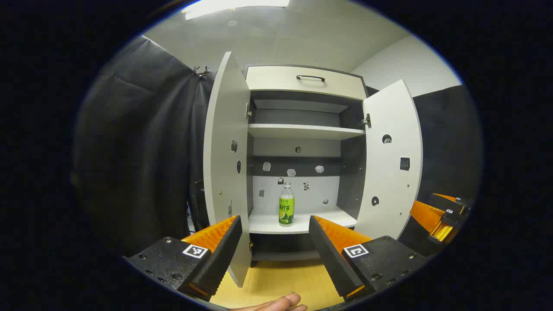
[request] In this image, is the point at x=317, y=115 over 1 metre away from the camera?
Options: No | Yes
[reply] No
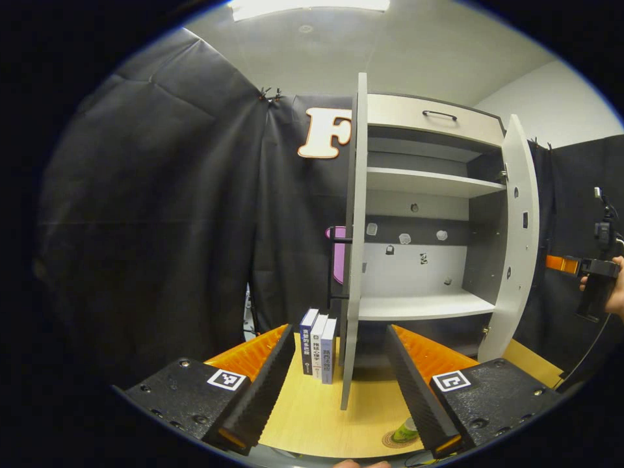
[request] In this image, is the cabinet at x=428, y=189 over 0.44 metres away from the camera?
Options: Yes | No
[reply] Yes
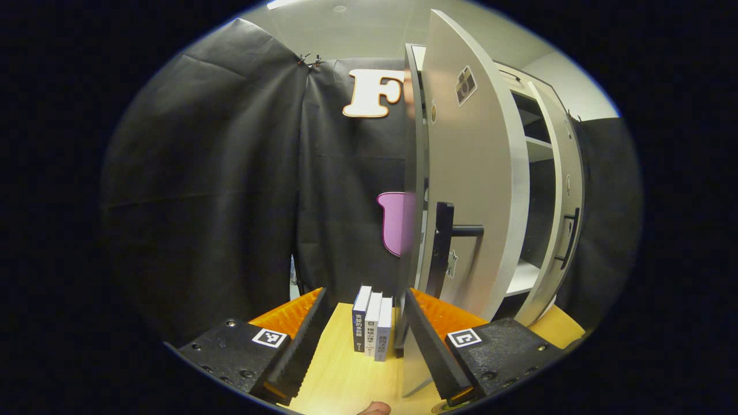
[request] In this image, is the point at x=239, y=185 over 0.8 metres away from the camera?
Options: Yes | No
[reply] No
